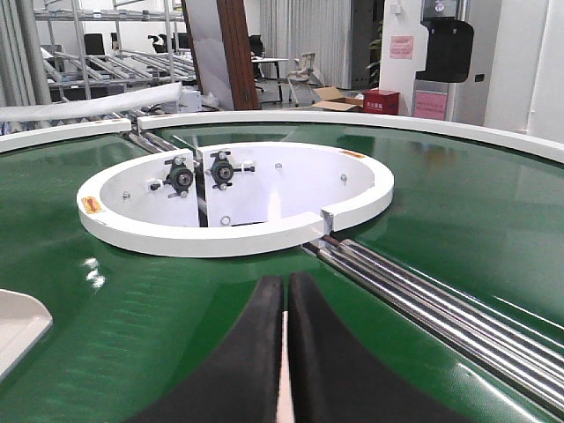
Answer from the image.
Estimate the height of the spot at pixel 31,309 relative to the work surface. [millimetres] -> ~17 millimeters
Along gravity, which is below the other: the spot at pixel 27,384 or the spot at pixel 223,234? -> the spot at pixel 27,384
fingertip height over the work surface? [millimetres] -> ~252 millimeters
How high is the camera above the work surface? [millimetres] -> ~323 millimeters
